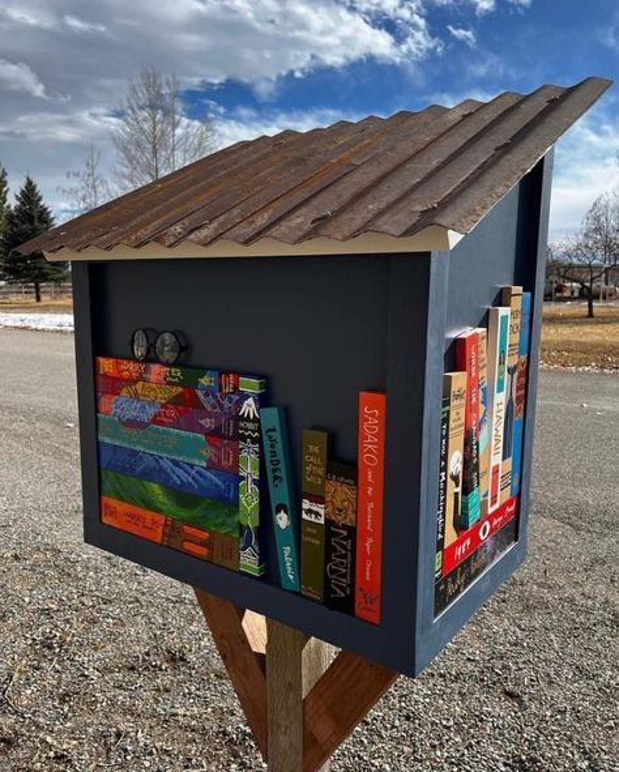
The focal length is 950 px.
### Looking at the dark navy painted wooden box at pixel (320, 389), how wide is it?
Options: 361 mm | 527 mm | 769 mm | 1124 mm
527 mm

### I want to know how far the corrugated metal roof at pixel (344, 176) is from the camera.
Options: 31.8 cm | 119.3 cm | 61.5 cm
119.3 cm

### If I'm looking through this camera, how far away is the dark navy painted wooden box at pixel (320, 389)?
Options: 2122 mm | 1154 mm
1154 mm

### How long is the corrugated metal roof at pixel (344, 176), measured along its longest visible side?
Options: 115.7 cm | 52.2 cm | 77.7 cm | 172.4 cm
77.7 cm

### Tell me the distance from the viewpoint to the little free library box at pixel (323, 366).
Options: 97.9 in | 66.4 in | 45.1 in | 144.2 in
45.1 in

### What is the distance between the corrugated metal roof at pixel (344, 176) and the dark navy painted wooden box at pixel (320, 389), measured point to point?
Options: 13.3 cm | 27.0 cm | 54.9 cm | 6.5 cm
27.0 cm

